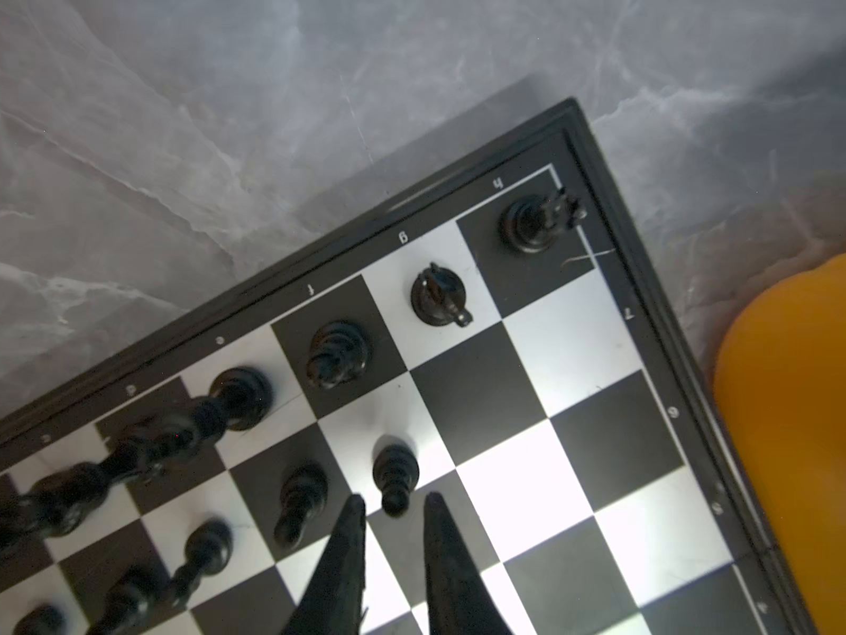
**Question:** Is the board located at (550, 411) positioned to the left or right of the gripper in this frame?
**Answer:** Right

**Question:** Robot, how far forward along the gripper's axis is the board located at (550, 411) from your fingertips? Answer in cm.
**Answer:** 3.2 centimetres

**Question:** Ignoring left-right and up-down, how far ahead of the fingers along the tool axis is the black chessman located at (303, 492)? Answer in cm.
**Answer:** 1.9 centimetres

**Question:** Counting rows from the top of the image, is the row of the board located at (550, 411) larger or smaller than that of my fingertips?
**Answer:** Smaller

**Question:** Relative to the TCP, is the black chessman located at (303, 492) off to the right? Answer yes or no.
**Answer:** No

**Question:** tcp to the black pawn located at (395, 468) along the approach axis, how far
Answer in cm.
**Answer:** 2.0 centimetres

